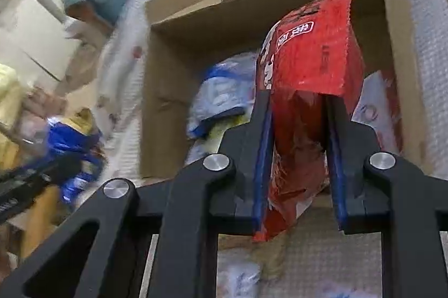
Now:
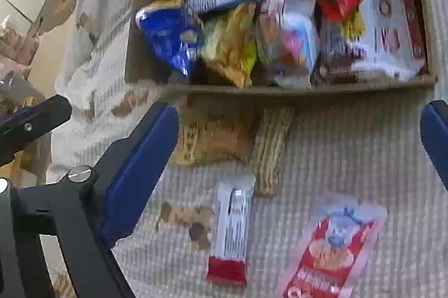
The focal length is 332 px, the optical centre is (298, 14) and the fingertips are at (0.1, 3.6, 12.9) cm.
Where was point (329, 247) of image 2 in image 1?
out of view
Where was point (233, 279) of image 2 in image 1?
out of view
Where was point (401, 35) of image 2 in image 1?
[386, 139]
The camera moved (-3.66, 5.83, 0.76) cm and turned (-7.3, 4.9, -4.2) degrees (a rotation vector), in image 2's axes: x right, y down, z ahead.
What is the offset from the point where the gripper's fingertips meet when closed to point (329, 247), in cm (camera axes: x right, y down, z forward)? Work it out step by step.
In image 1: out of view, so can't triangulate
Depth ≈ 20.9 cm
Right of the camera ≈ 2.4 cm
Down from the camera ≈ 18.0 cm
Offset = (right, down, depth) - fingertips = (2.4, 18.0, 20.9) - (0.1, 3.6, 12.9) = (2.3, 14.4, 8.0) cm
Is that point where the fingertips would close? no
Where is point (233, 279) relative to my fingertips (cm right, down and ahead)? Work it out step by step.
In image 1: out of view, so can't triangulate
Depth ≈ 20.8 cm
Right of the camera ≈ -5.4 cm
Down from the camera ≈ 22.2 cm
Offset = (right, down, depth) - fingertips = (-5.4, 22.2, 20.8) - (0.1, 3.6, 12.9) = (-5.5, 18.6, 7.9) cm
Is that point where the fingertips would close? no
